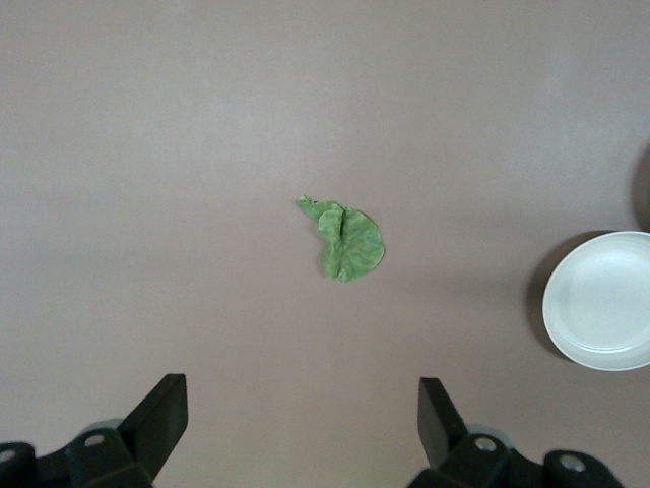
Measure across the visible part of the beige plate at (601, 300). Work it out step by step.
Physical span ≈ 18.9 cm
Edge pixels: (596, 237), (596, 369)
Apparent span = 369 - 237 = 132 px
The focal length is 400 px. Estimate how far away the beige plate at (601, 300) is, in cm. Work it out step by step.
Distance = focal length × physical span / apparent span = 400 × 18.9 / 132 = 57.3 cm
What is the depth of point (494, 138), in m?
0.532
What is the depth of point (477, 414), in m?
0.610
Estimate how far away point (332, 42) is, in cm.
53.1
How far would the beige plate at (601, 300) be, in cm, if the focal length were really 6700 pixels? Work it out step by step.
Distance = focal length × physical span / apparent span = 6700 × 18.9 / 132 = 959.3 cm
